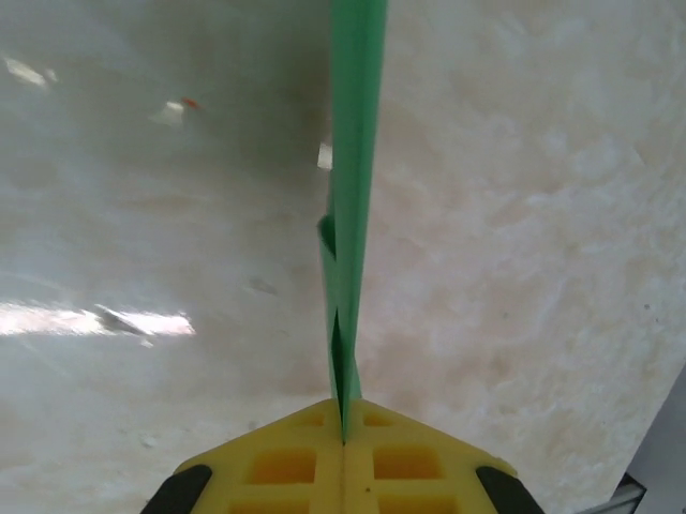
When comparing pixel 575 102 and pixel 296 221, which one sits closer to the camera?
pixel 296 221

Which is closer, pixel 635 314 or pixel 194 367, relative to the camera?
pixel 194 367

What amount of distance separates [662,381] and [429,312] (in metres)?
0.351

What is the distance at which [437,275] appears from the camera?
0.215 metres

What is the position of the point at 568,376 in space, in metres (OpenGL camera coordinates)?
(0.173, -0.088, -0.321)

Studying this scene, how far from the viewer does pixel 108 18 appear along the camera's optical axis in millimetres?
117

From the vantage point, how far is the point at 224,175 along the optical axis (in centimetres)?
14.7

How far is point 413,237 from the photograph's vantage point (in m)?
0.198

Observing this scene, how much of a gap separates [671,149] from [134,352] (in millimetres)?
330

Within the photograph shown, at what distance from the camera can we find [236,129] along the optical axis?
14.4cm

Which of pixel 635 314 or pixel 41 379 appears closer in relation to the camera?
pixel 41 379

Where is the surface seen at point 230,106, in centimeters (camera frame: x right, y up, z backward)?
(-3.8, 5.2, -14.0)

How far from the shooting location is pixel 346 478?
2.38 inches

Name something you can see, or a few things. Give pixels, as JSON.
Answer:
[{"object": "folded green paper", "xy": [354, 161]}]

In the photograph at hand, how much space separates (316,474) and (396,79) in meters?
0.146

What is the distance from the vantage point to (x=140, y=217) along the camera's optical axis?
140 mm

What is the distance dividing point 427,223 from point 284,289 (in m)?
0.074

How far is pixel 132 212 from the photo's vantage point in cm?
13.9
